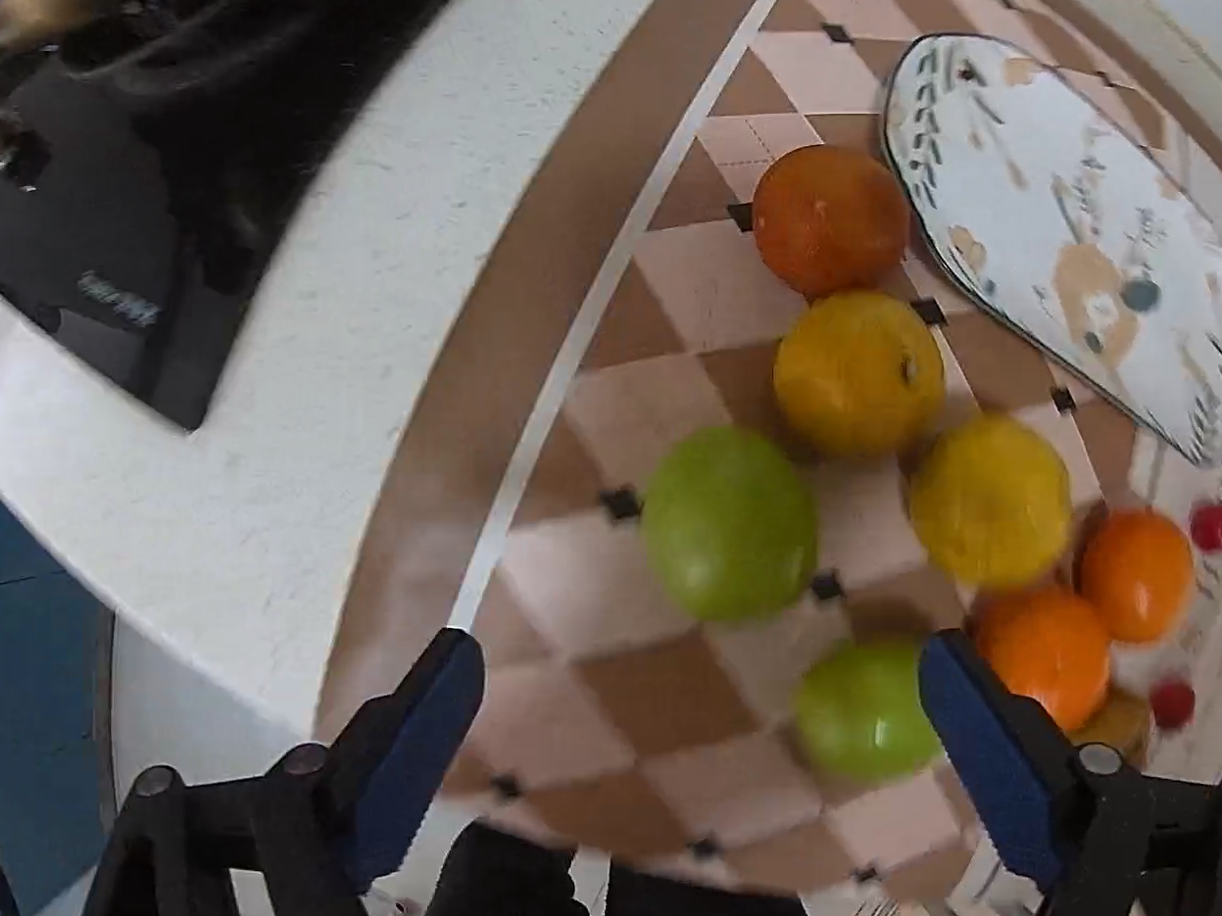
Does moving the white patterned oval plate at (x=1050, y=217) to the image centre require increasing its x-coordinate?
No
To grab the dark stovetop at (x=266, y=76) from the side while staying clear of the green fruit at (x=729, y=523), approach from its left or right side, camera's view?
Left
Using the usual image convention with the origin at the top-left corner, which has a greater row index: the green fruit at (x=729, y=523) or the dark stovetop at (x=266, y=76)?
The green fruit
